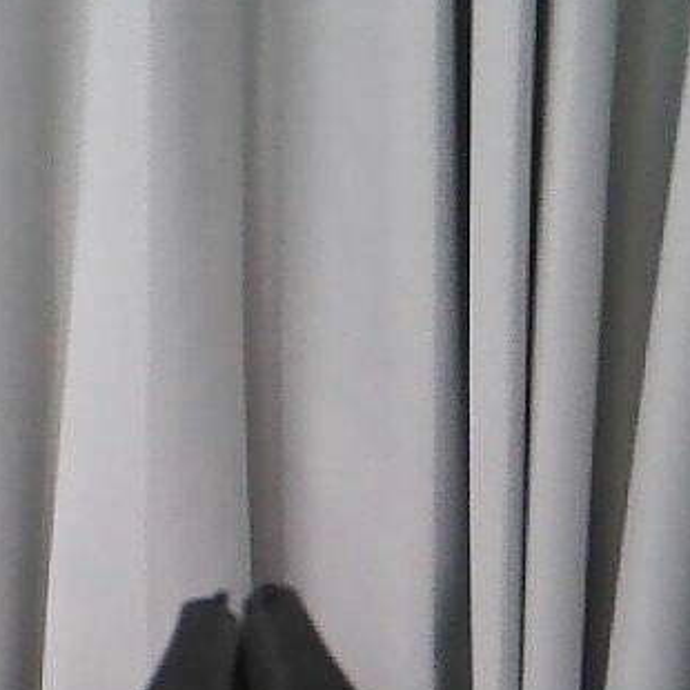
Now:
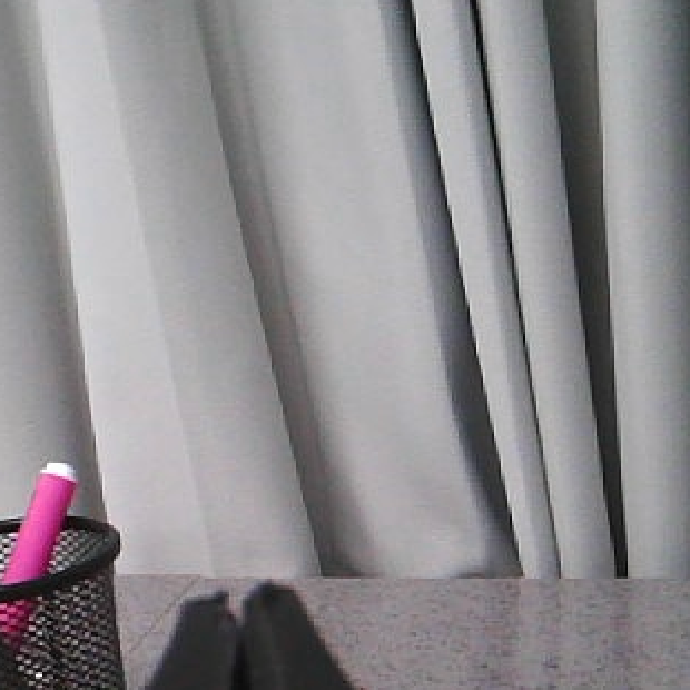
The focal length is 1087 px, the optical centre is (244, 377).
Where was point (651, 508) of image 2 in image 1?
out of view
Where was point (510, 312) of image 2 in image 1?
[512, 569]
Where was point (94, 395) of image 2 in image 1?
[57, 563]
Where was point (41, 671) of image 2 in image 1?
out of view
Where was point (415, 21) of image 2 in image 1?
[465, 255]
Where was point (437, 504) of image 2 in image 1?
out of view
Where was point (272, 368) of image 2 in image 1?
[251, 570]
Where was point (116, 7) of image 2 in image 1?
[163, 179]
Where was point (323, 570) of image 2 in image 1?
out of view
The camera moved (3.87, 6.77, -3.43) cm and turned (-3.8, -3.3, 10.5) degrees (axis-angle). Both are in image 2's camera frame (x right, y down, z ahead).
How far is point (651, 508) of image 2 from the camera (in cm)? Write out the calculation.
In image 1: out of view, so can't triangulate
Depth ~ 60.3 cm
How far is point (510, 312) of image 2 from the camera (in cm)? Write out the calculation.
In image 1: (512, 569)
Lens distortion: small
With the camera's turn undone = (512, 569) rotated by (3.8, 3.3, -10.5) degrees = (601, 440)
Parallax in y = 440 - 312 = 128 px
Pixels from centre = 440 - 377 = 63 px
Depth = (focal length * move down - pixels from centre * move ahead) / parallax = (1087 * 6.77 - 63 * (-3.43)) / 128 = (7358.99 - (-216.09)) / 128 = 7575.08 / 128 = 59.2 cm
